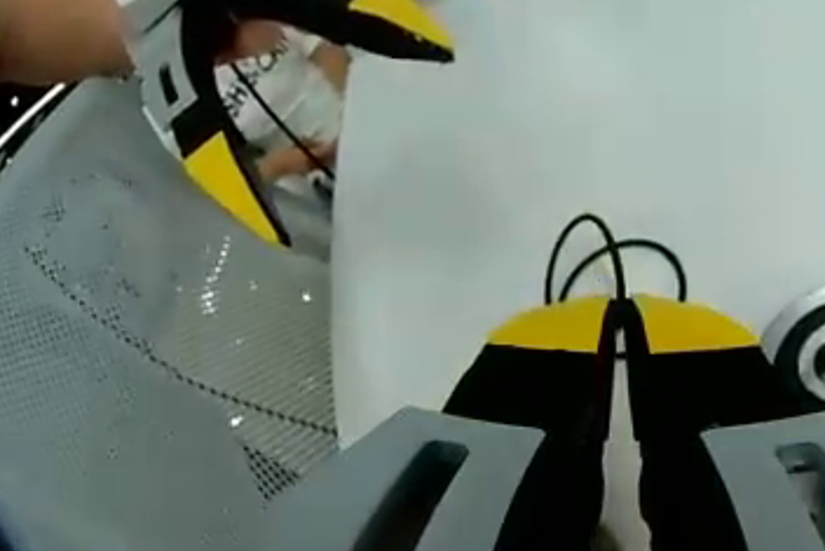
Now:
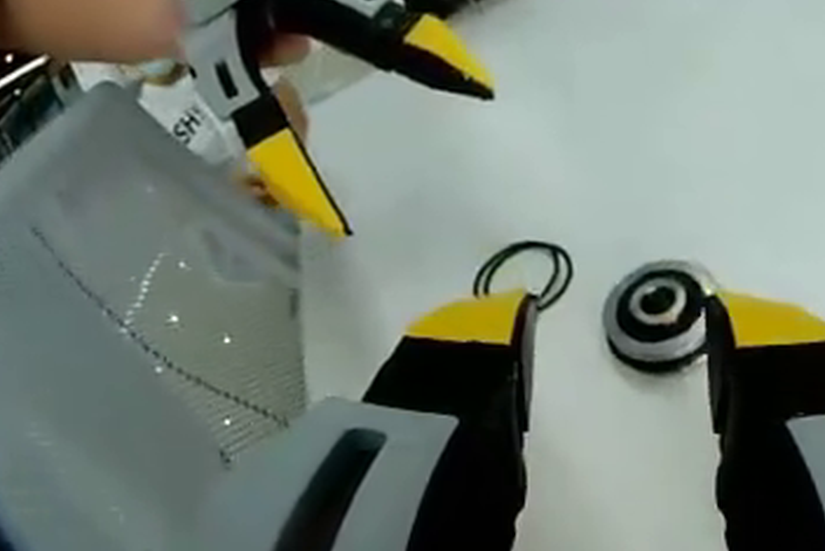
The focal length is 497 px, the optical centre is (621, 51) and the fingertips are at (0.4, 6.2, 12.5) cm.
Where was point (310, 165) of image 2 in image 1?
[246, 169]
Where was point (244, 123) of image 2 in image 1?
[183, 129]
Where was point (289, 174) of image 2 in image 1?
[220, 183]
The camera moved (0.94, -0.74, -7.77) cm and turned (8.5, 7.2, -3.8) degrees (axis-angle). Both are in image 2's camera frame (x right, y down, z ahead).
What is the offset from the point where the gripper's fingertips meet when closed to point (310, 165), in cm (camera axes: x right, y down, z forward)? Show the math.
In image 1: (246, 169)
Lens distortion: too large to triangulate
Depth ≈ 15.4 cm
Right of the camera ≈ -11.5 cm
Down from the camera ≈ 4.2 cm
Offset = (right, down, depth) - fingertips = (-11.5, 4.2, 15.4) - (0.4, 6.2, 12.5) = (-11.9, -2.0, 2.9) cm
If I closed now, would that point be between the fingertips? no
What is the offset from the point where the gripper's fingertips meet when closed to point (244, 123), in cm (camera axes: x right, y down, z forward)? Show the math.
In image 1: (183, 129)
Lens distortion: too large to triangulate
Depth ≈ 15.4 cm
Right of the camera ≈ -14.9 cm
Down from the camera ≈ 2.9 cm
Offset = (right, down, depth) - fingertips = (-14.9, 2.9, 15.4) - (0.4, 6.2, 12.5) = (-15.3, -3.3, 2.9) cm
If I closed now, would that point be between the fingertips? no
